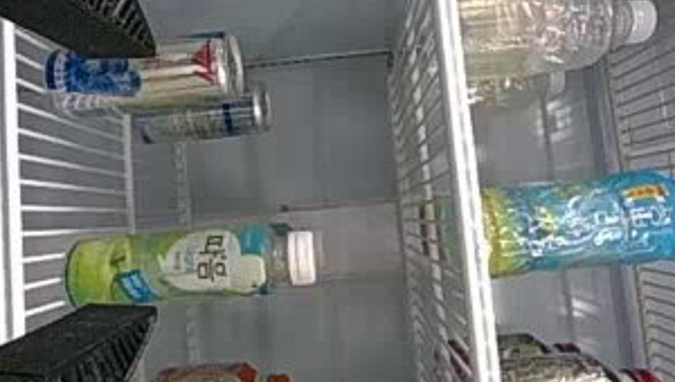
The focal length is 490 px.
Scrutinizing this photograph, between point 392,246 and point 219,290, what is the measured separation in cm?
31.1

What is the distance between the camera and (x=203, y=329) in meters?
0.641

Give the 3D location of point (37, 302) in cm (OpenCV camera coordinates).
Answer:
(-21.1, 7.8, 33.9)

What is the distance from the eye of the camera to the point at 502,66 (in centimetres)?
33.9

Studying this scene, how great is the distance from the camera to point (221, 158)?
64.1cm

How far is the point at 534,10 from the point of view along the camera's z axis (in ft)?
1.051

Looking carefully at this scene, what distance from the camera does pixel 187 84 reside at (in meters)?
0.342

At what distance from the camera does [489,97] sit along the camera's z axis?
460 millimetres

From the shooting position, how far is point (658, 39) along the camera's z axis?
1.791 feet

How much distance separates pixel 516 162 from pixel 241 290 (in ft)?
1.423

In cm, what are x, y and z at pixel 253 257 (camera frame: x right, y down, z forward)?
(-5.9, 4.6, 34.4)

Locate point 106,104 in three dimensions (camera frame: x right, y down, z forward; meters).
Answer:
(-0.168, -0.063, 0.350)

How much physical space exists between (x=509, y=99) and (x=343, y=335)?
356 millimetres

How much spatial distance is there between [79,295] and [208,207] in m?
0.299

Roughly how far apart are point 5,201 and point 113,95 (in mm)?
99

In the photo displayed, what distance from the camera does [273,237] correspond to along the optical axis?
1.163 feet

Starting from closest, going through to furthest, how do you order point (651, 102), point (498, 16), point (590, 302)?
point (498, 16), point (651, 102), point (590, 302)

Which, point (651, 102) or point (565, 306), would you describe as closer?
point (651, 102)

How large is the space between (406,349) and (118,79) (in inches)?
18.55

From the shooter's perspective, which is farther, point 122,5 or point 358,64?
point 358,64

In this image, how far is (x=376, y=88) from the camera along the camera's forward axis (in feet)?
2.084

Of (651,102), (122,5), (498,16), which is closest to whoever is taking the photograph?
(122,5)
